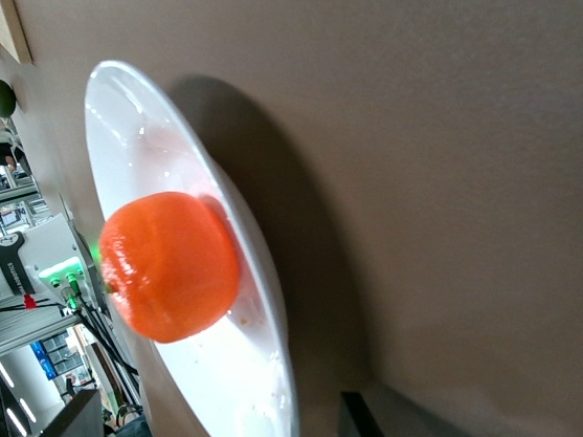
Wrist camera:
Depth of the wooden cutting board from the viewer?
51.6 cm.
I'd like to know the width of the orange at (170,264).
6.2 cm.
